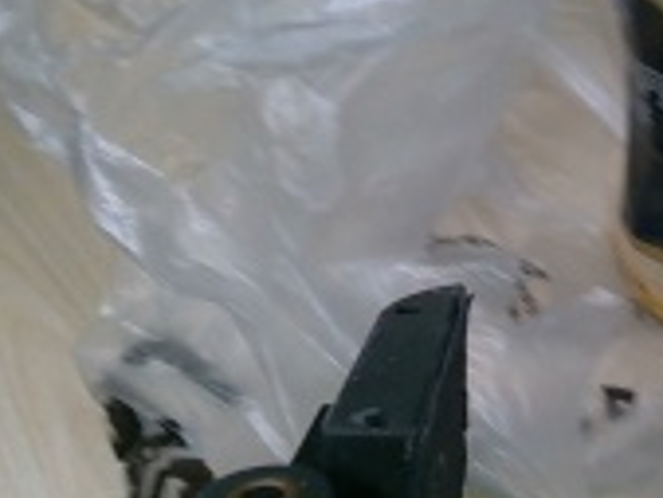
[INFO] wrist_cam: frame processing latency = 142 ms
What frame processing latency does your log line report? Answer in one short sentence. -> The log reports a frame processing latency of 142 ms.
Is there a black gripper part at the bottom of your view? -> Yes, a black gripper part is visible at the bottom.
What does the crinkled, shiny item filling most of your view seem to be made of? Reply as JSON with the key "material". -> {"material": "plastic"}
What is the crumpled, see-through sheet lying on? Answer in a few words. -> A light wooden-looking surface.
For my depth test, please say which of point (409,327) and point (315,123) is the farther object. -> point (315,123)
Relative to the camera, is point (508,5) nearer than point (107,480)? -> Yes.
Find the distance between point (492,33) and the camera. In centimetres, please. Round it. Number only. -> 21
